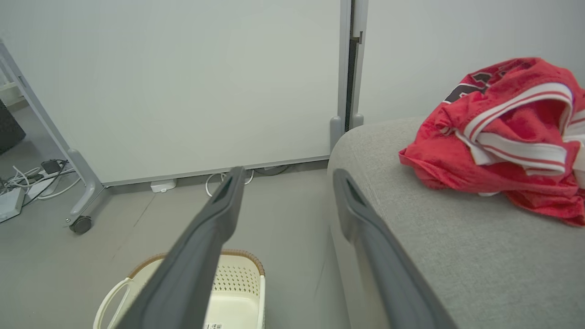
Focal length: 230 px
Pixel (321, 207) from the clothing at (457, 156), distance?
548 millimeters.

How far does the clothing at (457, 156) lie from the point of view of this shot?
258 millimeters.

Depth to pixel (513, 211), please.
244 millimeters.

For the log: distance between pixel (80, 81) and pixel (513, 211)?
1027 millimeters.

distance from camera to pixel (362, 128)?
491 millimeters.

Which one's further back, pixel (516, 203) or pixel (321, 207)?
Pixel (321, 207).

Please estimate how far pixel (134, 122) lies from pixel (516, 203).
948 millimeters.

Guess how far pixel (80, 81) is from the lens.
649 millimeters.

